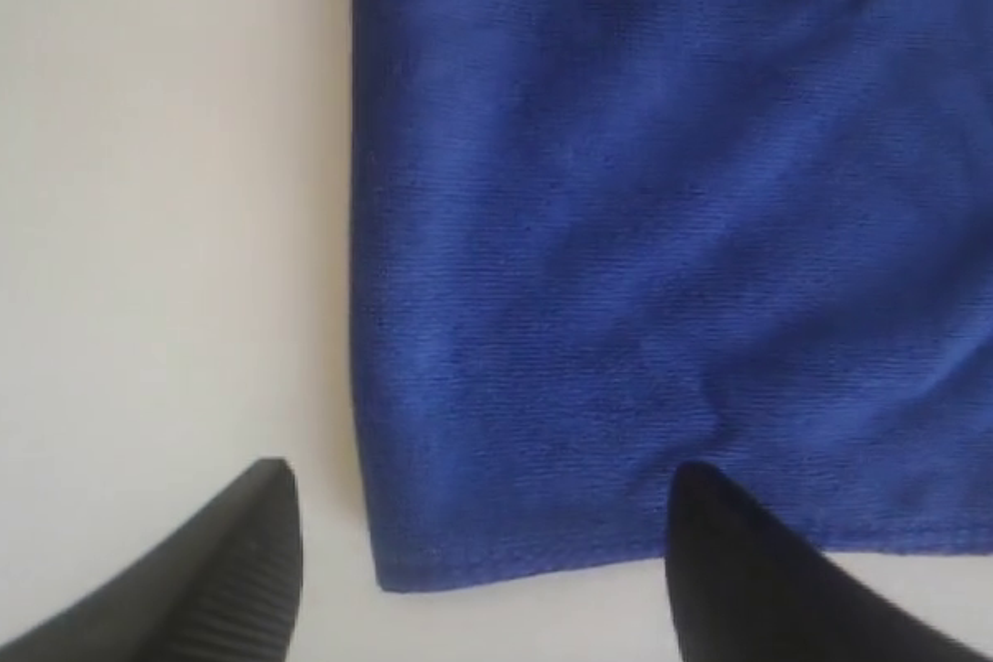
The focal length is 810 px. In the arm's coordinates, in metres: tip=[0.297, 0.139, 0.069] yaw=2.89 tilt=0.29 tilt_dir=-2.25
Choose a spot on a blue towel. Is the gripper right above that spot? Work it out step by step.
Blue towel: pixel (682, 193)
Spot straight below the gripper: (448, 435)
Error right in the picture ≈ 0.052 m
Error up in the picture ≈ 0.055 m
Picture right, in the arm's axes = (cos(yaw), sin(yaw)) = (cos(2.89), sin(2.89)) = (-0.969, 0.249)
Picture up, in the arm's axes = (-sin(yaw), cos(yaw)) = (-0.249, -0.969)
Move = error right × picture right + error up × picture up = 0.052 × (-0.969, 0.249) + 0.055 × (-0.249, -0.969) = (-0.064, -0.040) m
Goal = tip + move = (0.297, 0.139) + (-0.064, -0.040) = (0.233, 0.099) m
Length of the move = √((-0.064)² + (-0.040)²) = 0.075 m
Lined up (within 0.02 m)? 0.075 ≥ 0.02, so no
